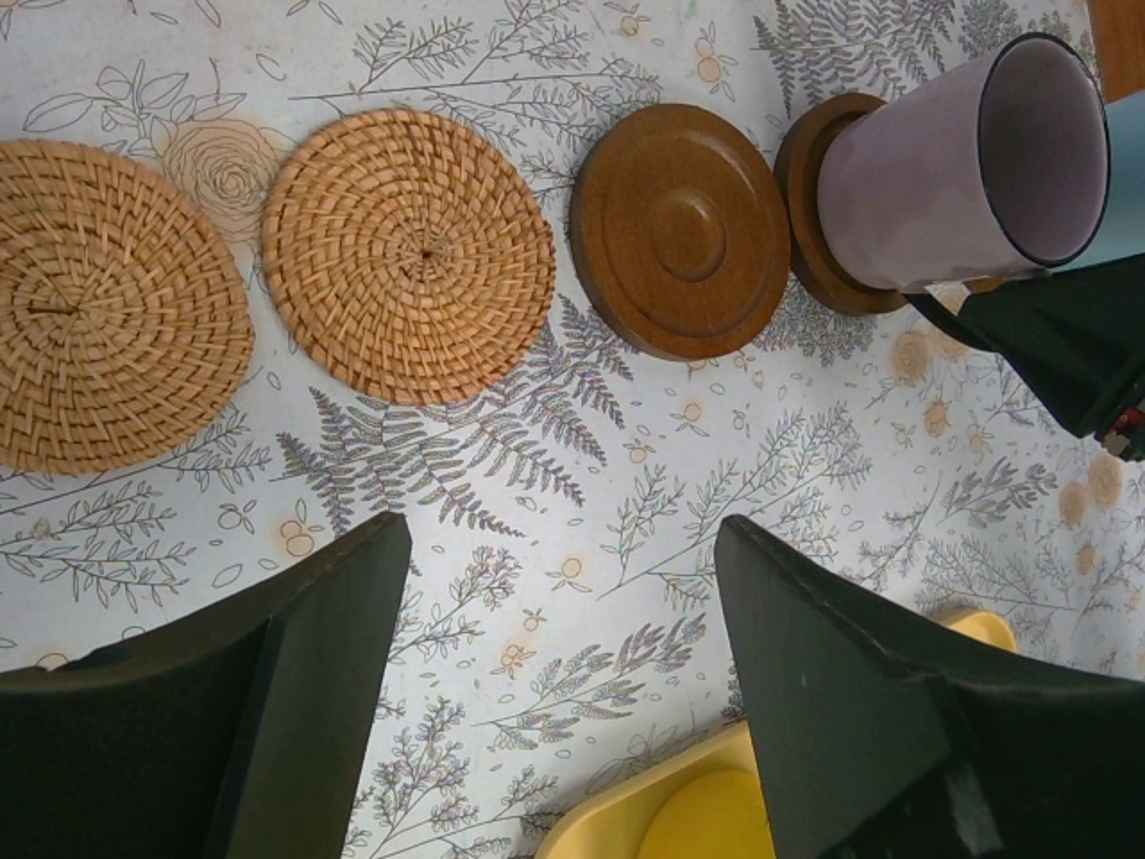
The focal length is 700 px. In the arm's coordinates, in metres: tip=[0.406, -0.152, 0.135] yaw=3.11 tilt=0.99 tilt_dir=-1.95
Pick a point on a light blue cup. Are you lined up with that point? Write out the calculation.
Light blue cup: pixel (1119, 240)
Going straight down, the gripper lands at: (414, 497)
Gap right in the image ≈ 0.322 m
Gap up in the image ≈ 0.121 m
Image right, in the arm's axes = (cos(yaw), sin(yaw)) = (cos(3.11), sin(3.11)) = (-1.000, 0.032)
Image up, in the arm's axes = (-sin(yaw), cos(yaw)) = (-0.032, -1.000)
Move = gap right · image right + gap up · image up = 0.322 · (-1.000, 0.032) + 0.121 · (-0.032, -1.000) = (-0.326, -0.111) m
Goal = tip + move = (0.406, -0.152) + (-0.326, -0.111) = (0.080, -0.263) m
Length of the move = √((-0.326)² + (-0.111)²) = 0.344 m
Lined up (within 0.02 m)? 0.344 ≥ 0.02, so no
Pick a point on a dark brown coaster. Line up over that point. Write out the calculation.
Dark brown coaster: pixel (816, 129)
Going straight down, the gripper lands at: (414, 497)
Gap right in the image ≈ 0.183 m
Gap up in the image ≈ 0.170 m
Image right, in the arm's axes = (cos(yaw), sin(yaw)) = (cos(3.11), sin(3.11)) = (-1.000, 0.032)
Image up, in the arm's axes = (-sin(yaw), cos(yaw)) = (-0.032, -1.000)
Move = gap right · image right + gap up · image up = 0.183 · (-1.000, 0.032) + 0.170 · (-0.032, -1.000) = (-0.188, -0.164) m
Goal = tip + move = (0.406, -0.152) + (-0.188, -0.164) = (0.218, -0.316) m
Length of the move = √((-0.188)² + (-0.164)²) = 0.249 m
Lined up to begin with (within 0.02 m)? 0.249 ≥ 0.02, so no
